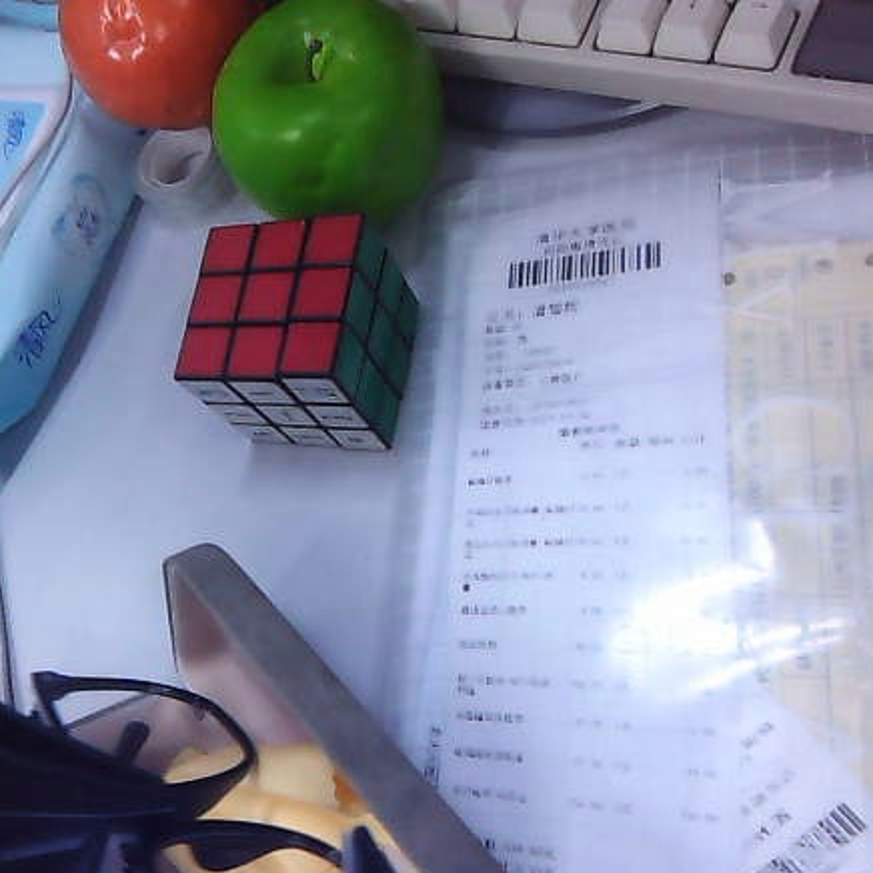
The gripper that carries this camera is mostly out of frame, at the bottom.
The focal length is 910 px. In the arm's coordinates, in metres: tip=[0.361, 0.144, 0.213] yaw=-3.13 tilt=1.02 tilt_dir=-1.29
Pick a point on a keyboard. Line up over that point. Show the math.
Keyboard: pixel (849, 65)
Going straight down, the gripper lands at: (549, 870)
Gap right in the image ≈ 0.108 m
Gap up in the image ≈ 0.210 m
Image right, in the arm's axes = (cos(yaw), sin(yaw)) = (cos(-3.13), sin(-3.13)) = (-1.000, -0.012)
Image up, in the arm's axes = (-sin(yaw), cos(yaw)) = (0.012, -1.000)
Move = gap right × image right + gap up × image up = 0.108 × (-1.000, -0.012) + 0.210 × (0.012, -1.000) = (-0.105, -0.211) m
New position = tip + move = (0.361, 0.144) + (-0.105, -0.211) = (0.256, -0.067) m
Distance to move = √((-0.105)² + (-0.211)²) = 0.236 m
Lined up before the move (within 0.02 m)? 0.236 ≥ 0.02, so no
